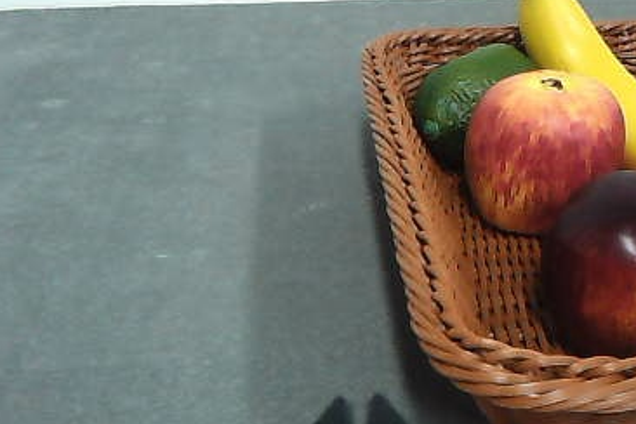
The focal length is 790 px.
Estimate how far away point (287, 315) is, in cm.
32.9
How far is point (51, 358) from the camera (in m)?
0.306
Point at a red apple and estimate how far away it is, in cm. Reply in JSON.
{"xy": [546, 132], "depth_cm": 32.4}
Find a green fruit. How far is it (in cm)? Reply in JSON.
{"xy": [445, 99], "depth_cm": 39.3}
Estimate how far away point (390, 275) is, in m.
0.352
